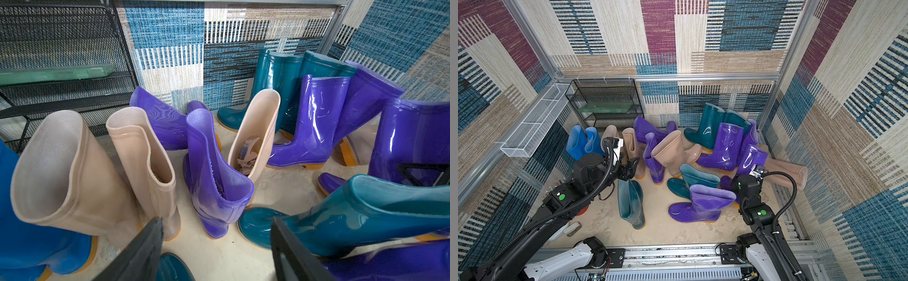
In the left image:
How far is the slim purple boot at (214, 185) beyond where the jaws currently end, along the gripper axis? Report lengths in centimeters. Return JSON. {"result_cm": 7.7}
